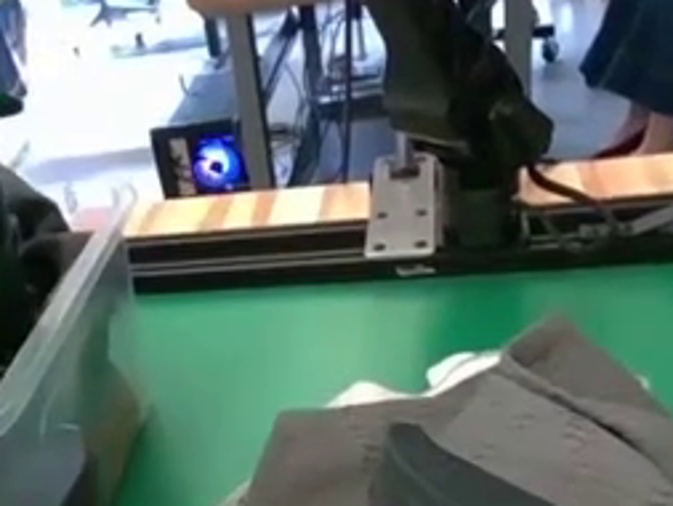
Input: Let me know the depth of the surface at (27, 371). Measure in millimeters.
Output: 351 millimeters
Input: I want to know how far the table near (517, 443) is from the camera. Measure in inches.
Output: 14 inches
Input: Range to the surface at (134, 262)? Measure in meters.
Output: 0.75 meters
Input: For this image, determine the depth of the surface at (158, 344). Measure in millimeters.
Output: 637 millimeters
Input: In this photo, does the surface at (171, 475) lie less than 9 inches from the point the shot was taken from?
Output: Nope
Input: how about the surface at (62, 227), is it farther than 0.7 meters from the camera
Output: Nope
